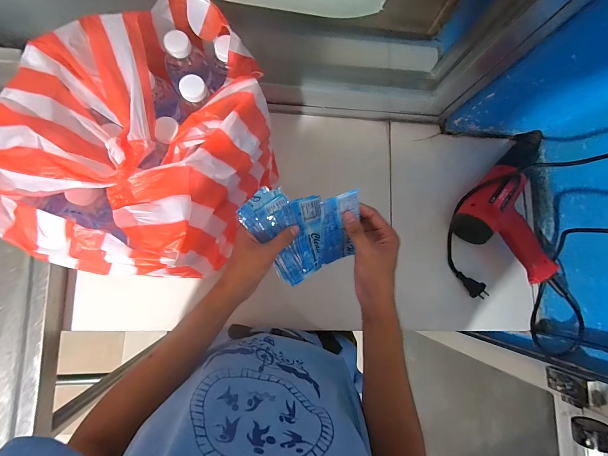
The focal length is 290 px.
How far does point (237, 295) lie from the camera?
1.181 ft

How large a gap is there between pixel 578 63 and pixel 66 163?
2.188 ft

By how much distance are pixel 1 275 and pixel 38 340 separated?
11.8 centimetres

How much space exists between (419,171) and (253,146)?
369 mm

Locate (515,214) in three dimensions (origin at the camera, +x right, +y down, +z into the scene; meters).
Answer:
(0.380, -0.025, 0.527)

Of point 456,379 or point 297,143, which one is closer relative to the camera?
point 297,143

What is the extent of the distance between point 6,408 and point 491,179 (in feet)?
2.90

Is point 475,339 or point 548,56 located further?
point 475,339

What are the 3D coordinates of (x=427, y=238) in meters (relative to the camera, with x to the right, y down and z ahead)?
(0.255, 0.022, 0.606)

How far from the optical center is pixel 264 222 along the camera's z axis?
384mm

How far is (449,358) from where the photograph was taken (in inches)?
64.10

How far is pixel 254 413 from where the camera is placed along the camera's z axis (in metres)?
0.29

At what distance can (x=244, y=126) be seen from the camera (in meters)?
0.38

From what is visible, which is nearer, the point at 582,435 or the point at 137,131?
the point at 137,131

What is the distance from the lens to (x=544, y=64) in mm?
425

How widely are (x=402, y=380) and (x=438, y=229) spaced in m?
0.33

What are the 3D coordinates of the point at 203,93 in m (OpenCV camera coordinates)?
(-0.126, -0.169, 0.369)

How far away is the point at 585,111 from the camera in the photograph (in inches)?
20.18

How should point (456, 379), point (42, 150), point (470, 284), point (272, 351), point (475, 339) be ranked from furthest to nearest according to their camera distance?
point (456, 379)
point (475, 339)
point (470, 284)
point (272, 351)
point (42, 150)

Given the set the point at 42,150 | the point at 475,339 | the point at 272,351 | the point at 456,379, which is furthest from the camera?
the point at 456,379

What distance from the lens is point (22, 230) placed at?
0.30 m

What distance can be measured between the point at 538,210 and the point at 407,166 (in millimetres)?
298

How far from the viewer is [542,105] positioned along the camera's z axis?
0.52 metres
